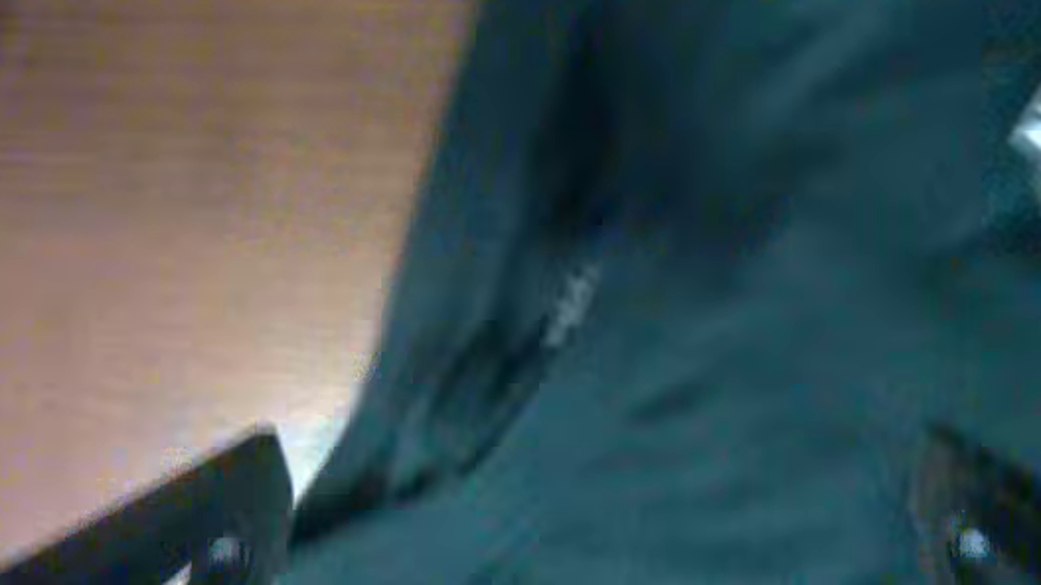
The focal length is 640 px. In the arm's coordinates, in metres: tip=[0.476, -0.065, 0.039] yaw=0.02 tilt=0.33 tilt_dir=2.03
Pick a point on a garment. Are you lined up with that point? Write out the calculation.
Garment: at (767, 44)
Going straight down, the gripper lands at: (630, 356)
Gap right in the picture ~ 0.026 m
Gap up in the picture ~ 0.065 m
Picture right, in the arm's axes = (cos(yaw), sin(yaw)) = (cos(0.02), sin(0.02)) = (1.000, 0.020)
Picture up, in the arm's axes = (-sin(yaw), cos(yaw)) = (-0.020, 1.000)
Move = gap right * picture right + gap up * picture up = 0.026 * (1.000, 0.020) + 0.065 * (-0.020, 1.000) = (0.025, 0.066) m
Target = tip + move = (0.476, -0.065) + (0.025, 0.066) = (0.501, 0.001) m
Distance to move = sqrt(0.025**2 + 0.066**2) = 0.071 m
Lined up (within 0.02 m)? 0.071 >= 0.02, so no
